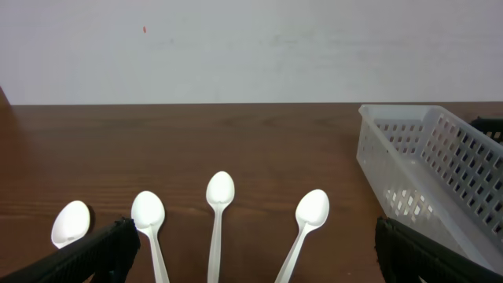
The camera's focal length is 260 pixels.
How far from the tips of my gripper is the spoons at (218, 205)? Reply in plain English.
The Euclidean distance from the gripper fingertips to the spoons is 9.2 in.
